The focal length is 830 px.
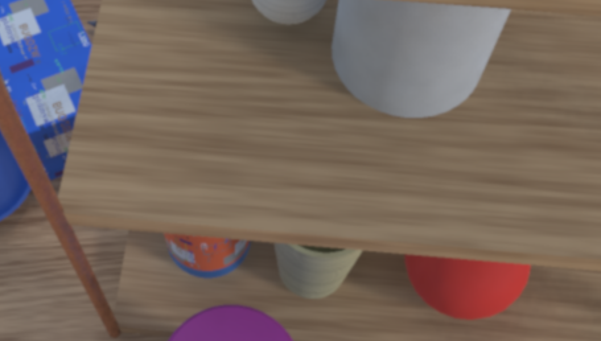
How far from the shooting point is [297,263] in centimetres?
50.3

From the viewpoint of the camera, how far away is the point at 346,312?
1.884 feet

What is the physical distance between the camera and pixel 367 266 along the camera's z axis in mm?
590

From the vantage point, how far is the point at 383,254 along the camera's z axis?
59.4 cm

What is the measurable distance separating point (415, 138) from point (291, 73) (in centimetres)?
7.2

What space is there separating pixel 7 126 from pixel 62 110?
10.40 inches

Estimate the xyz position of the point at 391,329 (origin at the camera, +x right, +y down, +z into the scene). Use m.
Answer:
(0.061, 0.107, 0.571)

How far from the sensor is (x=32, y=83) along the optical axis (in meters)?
0.572

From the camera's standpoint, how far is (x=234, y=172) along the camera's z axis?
404mm

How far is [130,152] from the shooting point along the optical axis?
0.405 m

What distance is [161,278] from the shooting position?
1.892 feet

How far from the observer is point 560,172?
41.4 centimetres

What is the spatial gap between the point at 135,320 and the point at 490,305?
0.763ft

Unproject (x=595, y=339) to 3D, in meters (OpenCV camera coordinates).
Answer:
(0.197, 0.113, 0.577)

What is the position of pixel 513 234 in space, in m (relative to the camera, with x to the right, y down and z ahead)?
(0.099, 0.030, 0.398)
